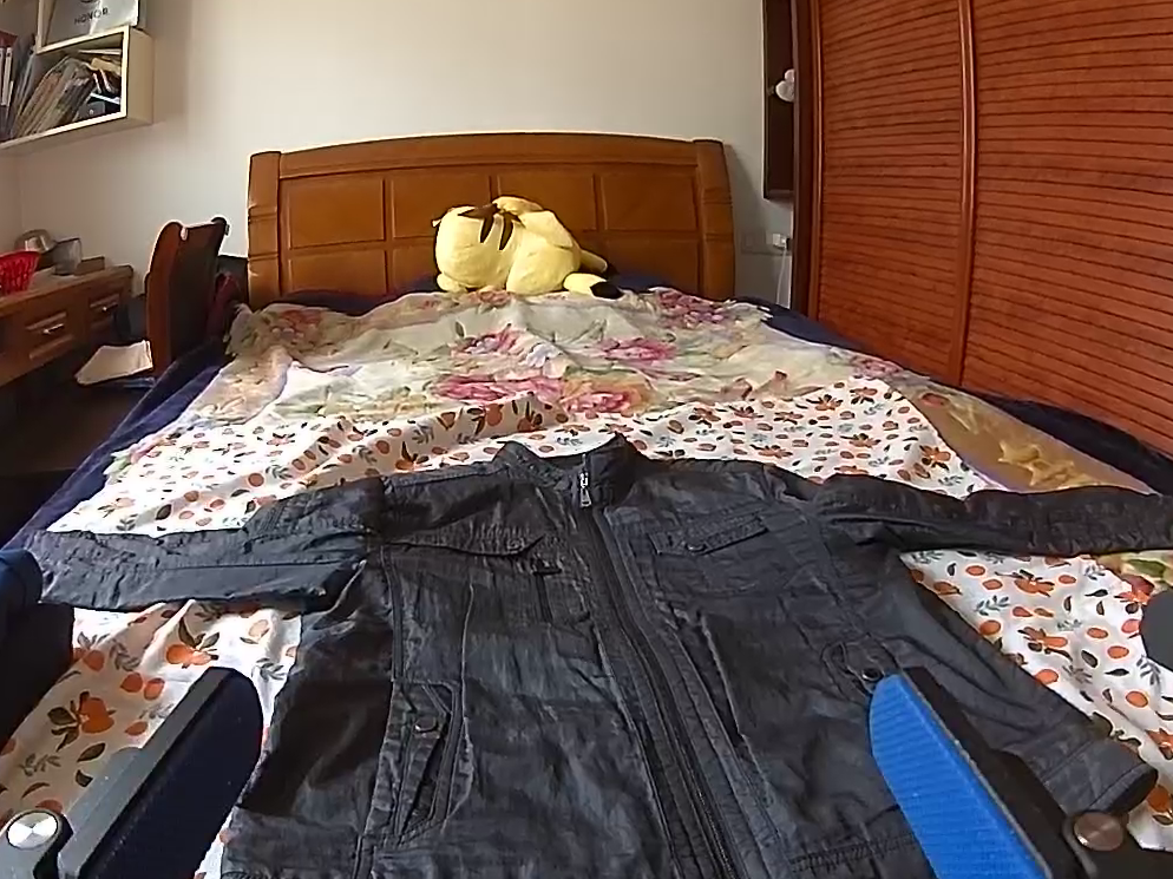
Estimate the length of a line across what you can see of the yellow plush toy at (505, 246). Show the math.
Physical size ~ 38.0 cm
Endpoints: (434, 246), (581, 246)
Size in the image = 581 - 434 = 147 px
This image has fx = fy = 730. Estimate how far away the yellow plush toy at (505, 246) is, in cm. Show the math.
Depth = focal length * physical size / size in the image = 730 * 38.0 / 147 = 188.7 cm
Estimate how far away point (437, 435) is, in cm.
95.1
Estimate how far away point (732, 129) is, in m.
2.107
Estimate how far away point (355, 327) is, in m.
1.686
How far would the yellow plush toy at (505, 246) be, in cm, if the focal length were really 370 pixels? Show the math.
Depth = focal length * physical size / size in the image = 370 * 38.0 / 147 = 95.6 cm
